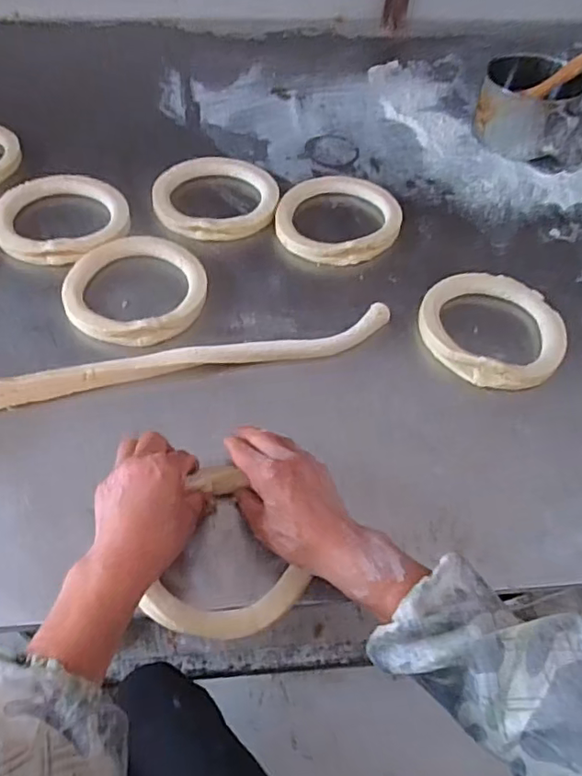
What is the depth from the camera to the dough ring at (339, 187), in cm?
78.6
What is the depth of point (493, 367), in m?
0.66
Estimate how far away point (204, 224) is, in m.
0.80
